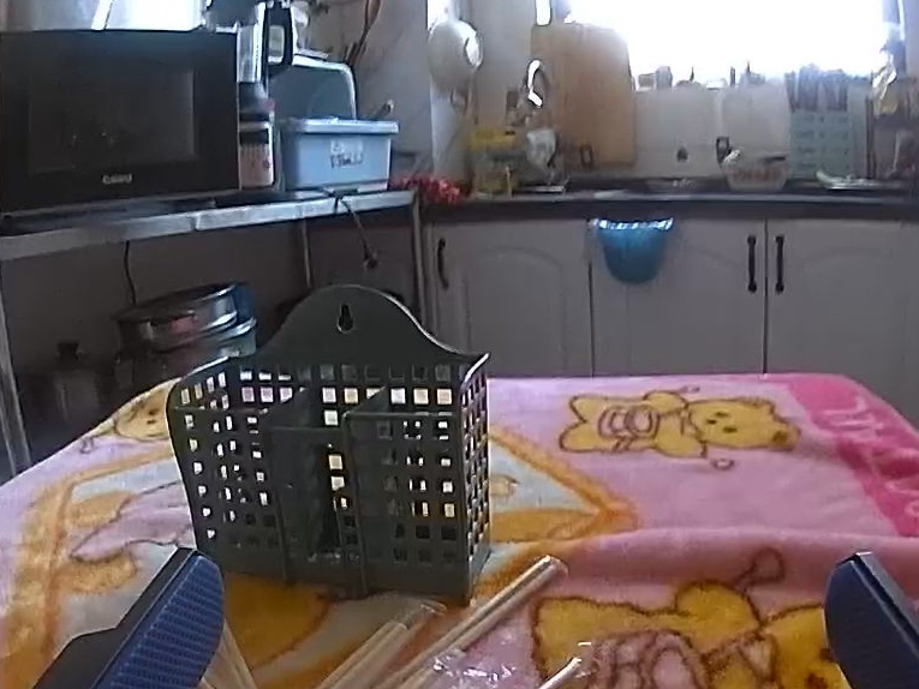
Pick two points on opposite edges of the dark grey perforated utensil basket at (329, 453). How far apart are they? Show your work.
Real span ≈ 17.6 cm
Edge pixels: (324, 583), (336, 287)
Span in the image = √((336 − 324)² + (583 − 287)²) = 296 px
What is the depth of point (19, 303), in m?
1.137
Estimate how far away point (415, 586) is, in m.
0.391
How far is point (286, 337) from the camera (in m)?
0.444
